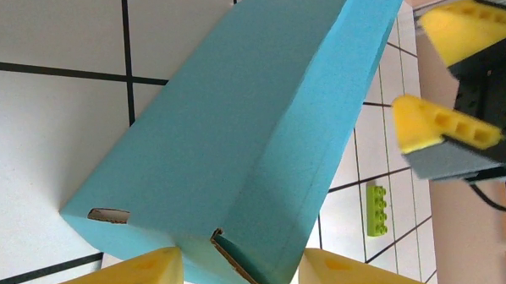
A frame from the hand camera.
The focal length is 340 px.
How far does the arm still need to advance before the fingertips are even with the paper box at <222, 172>?
approximately 1.5 cm
So if I just push forward from here, do I pass within 3.4 cm of the paper box at <222, 172>? Answer yes or no.
yes
